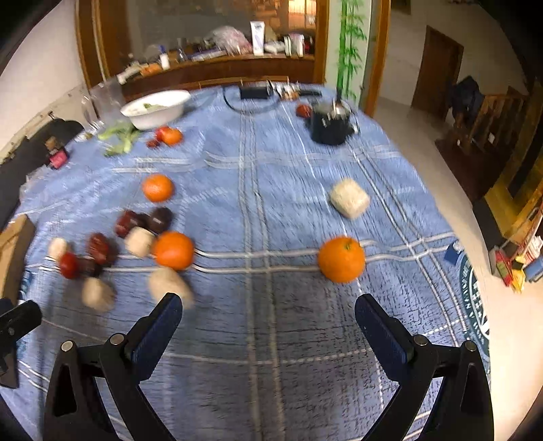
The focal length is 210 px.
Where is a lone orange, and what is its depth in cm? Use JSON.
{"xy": [341, 260], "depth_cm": 13.9}
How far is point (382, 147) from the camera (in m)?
0.25
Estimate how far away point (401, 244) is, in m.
0.17
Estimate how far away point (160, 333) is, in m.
0.07
